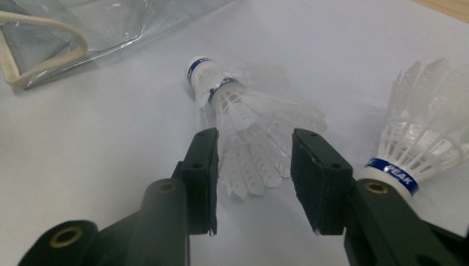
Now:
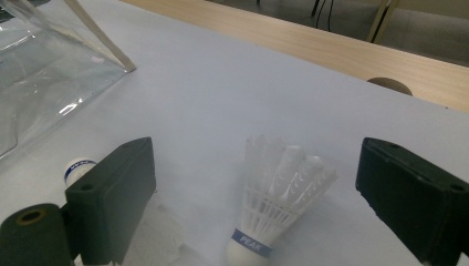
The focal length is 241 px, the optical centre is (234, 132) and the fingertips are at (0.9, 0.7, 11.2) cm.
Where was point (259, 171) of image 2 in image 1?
[427, 96]
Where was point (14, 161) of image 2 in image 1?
[130, 54]
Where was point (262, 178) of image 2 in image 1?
[430, 103]
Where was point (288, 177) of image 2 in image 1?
out of view
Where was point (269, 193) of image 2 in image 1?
[431, 119]
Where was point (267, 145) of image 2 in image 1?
[449, 70]
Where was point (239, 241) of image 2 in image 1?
[383, 169]
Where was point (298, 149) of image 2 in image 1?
out of view
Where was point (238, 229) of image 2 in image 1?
[381, 159]
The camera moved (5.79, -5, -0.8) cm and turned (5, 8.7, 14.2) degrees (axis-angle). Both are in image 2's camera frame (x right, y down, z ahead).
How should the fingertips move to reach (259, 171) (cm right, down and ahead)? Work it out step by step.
In image 1: (427, 96)
Lens distortion: small
Corrected for the turn = (427, 96) rotated by (-5, -8.7, -14.2) degrees = (361, 83)
Disparity in x = 361 - 259 = 102 px
Pixels from centre = 361 - 234 = 127 px
Depth = (focal length × move right - pixels from centre × move ahead) / disparity = (241 × 5.79 - 127 × (-0.8)) / 102 = (1395.39 - (-101.6)) / 102 = 1496.99 / 102 = 14.7 cm
Right of the camera = (x - centre x) × depth / focal length = (259 - 234) × 14.7 / 241 = 1.5 cm
Down from the camera = (y - centre y) × depth / focal length = (171 - 132) × 14.7 / 241 = 2.4 cm
Offset = (right, down, depth) - fingertips = (1.5, 2.4, 14.7) - (0.9, 0.7, 11.2) = (0.6, 1.7, 3.5) cm
Is that point where the fingertips would close? no
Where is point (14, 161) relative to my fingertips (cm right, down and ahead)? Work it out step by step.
In image 1: (130, 54)
Lens distortion: small
Corrected for the turn = (130, 54) rotated by (-5, -8.7, -14.2) degrees = (71, 105)
Disparity in x = 71 - 14 = 57 px
Pixels from centre = 71 - 234 = -163 px
Depth = (focal length × move right - pixels from centre × move ahead) / disparity = (241 × 5.79 - (-163) × (-0.8)) / 57 = (1395.39 - 130.4) / 57 = 1264.99 / 57 = 22.2 cm
Right of the camera = (x - centre x) × depth / focal length = (14 - 234) × 22.2 / 241 = -20.3 cm
Down from the camera = (y - centre y) × depth / focal length = (161 - 132) × 22.2 / 241 = 2.7 cm
Offset = (right, down, depth) - fingertips = (-20.3, 2.7, 22.2) - (0.9, 0.7, 11.2) = (-21.2, 2.0, 11.0) cm
Is that point where the fingertips would close? no
